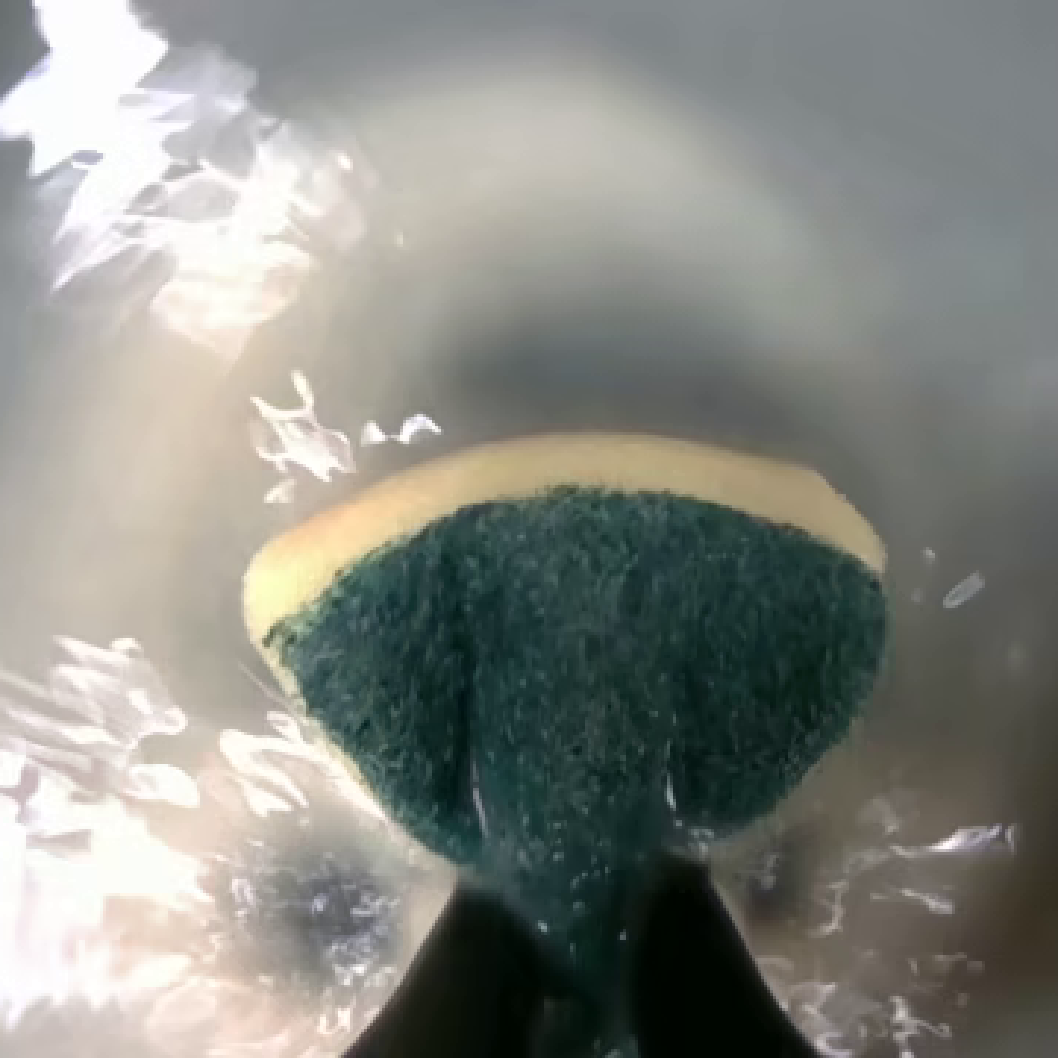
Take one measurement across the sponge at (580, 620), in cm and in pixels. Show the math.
Physical size ≈ 4.9 cm
Opposite edges: (423, 465), (772, 810)
Apparent size = √((772 − 423)² + (810 − 465)²) = 491 px
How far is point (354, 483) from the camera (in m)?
0.100
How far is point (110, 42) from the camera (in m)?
0.094
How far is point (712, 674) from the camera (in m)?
0.088
